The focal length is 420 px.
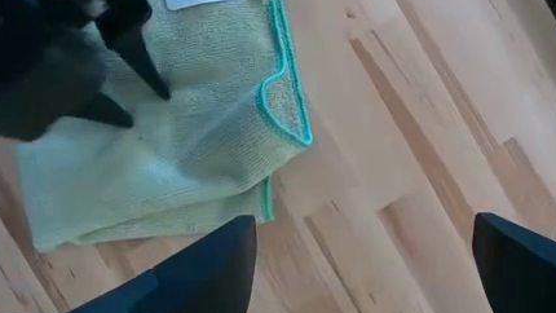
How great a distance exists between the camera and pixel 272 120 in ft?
0.955

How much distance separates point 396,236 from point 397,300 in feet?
0.151

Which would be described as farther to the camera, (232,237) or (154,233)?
(154,233)

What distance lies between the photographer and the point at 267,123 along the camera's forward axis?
0.965ft

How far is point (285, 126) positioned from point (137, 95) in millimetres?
103

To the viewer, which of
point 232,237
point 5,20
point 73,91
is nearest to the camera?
point 232,237

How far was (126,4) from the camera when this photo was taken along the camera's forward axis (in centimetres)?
23.8

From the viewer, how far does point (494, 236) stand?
8.8cm

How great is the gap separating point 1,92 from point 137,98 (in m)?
0.132

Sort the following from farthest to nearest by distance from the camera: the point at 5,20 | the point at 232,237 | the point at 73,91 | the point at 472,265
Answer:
1. the point at 472,265
2. the point at 73,91
3. the point at 5,20
4. the point at 232,237

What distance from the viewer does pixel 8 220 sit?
30.4 centimetres

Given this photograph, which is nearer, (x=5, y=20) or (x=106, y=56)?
(x=5, y=20)

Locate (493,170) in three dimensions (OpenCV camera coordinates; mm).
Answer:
(154, 10, 285)

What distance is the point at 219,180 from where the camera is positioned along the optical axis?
0.972ft

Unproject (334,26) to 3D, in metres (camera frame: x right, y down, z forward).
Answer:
(0.040, -0.091, 0.293)

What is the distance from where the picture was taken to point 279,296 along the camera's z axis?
293 mm

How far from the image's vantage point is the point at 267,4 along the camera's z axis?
29.5cm

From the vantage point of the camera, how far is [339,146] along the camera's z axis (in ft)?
0.958

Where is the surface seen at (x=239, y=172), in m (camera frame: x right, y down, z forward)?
(-0.025, 0.011, 0.296)

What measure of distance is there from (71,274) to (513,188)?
31.5 cm

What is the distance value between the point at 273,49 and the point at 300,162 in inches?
3.16

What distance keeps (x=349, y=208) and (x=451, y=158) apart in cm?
8.1
